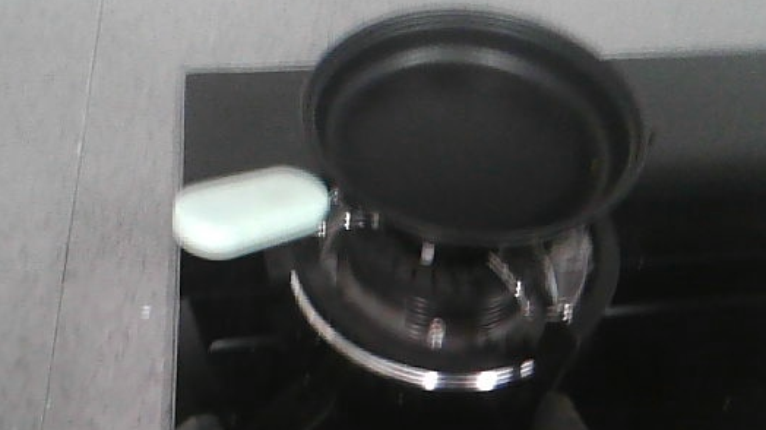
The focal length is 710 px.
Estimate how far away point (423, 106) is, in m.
0.370
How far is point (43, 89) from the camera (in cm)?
46.5
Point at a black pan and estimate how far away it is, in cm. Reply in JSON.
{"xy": [471, 126], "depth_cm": 36.6}
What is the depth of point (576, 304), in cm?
37.9
